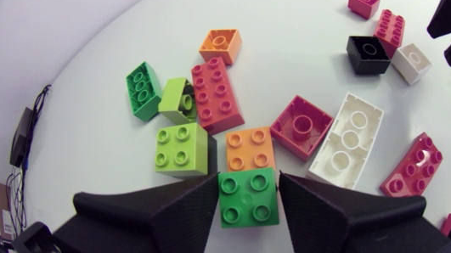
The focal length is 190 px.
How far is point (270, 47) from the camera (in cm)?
18.2
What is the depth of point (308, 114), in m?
0.131
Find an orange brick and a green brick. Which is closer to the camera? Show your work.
Orange brick: pixel (249, 143), depth ≈ 12.7 cm
Green brick: pixel (249, 205), depth ≈ 8.8 cm
Compare the depths: 8.8 < 12.7
Closer: green brick
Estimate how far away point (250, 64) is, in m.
0.179
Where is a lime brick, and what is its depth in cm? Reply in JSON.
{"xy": [183, 139], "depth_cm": 11.8}
